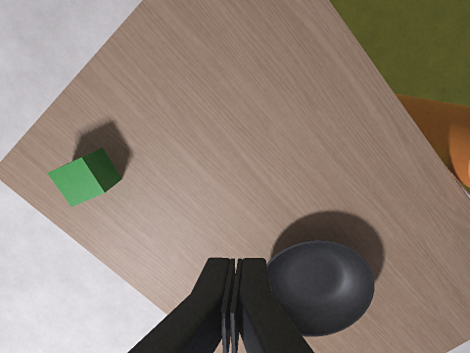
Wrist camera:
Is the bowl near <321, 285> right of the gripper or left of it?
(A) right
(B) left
A
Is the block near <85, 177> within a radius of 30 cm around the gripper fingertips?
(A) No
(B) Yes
B
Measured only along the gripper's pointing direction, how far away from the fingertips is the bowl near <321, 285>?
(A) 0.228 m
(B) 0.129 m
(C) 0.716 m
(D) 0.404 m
A
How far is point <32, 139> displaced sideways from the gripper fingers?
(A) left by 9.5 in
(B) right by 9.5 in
A
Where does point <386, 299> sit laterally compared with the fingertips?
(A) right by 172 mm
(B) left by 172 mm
A
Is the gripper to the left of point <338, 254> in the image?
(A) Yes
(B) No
A
